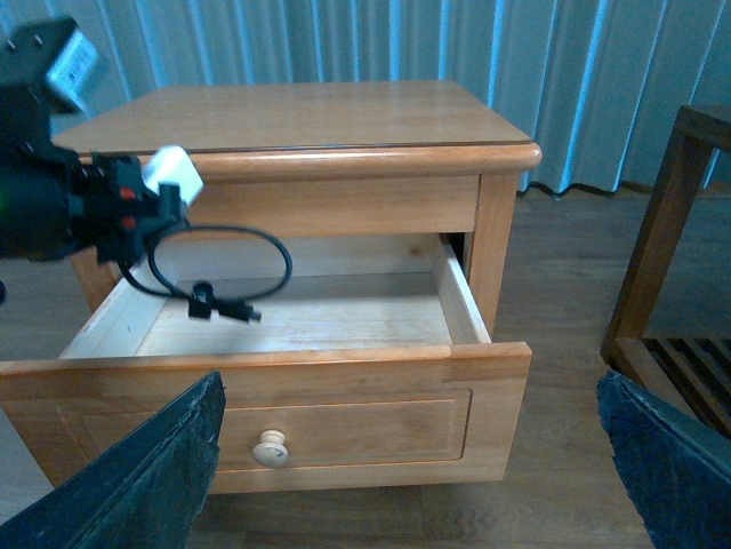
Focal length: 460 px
> Determine the axial distance between the fingertips and the charger block @ (175,172). Use centimetres. Return JSON.
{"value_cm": 20.8}
> The charger block @ (175,172) left of the gripper? Return JSON.
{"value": true}
